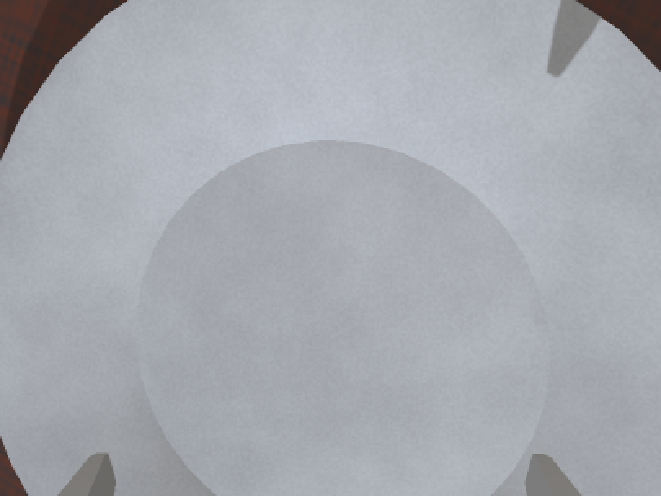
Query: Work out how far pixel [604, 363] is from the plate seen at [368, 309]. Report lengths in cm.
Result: 5.3 cm
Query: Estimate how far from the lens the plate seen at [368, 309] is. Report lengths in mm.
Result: 149 mm
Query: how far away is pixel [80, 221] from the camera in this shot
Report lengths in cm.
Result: 15.4 cm
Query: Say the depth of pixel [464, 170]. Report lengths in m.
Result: 0.138 m
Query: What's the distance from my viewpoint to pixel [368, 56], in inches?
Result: 5.3 in
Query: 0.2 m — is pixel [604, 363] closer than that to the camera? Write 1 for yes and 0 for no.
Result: 1
